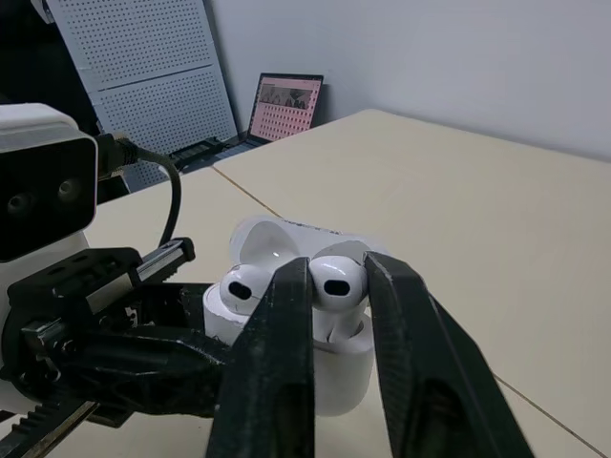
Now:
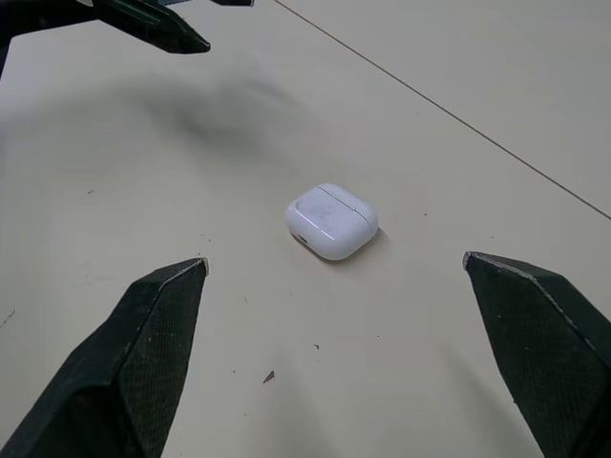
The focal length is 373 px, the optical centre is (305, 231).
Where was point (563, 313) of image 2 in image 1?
on the gripper
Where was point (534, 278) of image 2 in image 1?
on the gripper
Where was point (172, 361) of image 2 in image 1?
on the gripper
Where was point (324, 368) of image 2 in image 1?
out of view
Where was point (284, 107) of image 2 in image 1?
hidden
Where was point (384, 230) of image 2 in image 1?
out of view
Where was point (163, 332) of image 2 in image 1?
on the gripper
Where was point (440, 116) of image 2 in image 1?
hidden
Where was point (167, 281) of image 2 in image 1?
on the gripper
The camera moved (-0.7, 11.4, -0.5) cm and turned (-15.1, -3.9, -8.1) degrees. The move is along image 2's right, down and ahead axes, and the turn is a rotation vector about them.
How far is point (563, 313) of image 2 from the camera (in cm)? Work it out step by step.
In image 1: it moves with the camera, so can't triangulate
Depth by eye ≈ 6.5 cm
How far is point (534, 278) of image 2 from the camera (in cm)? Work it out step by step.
In image 1: it moves with the camera, so can't triangulate
Depth by eye ≈ 7.4 cm
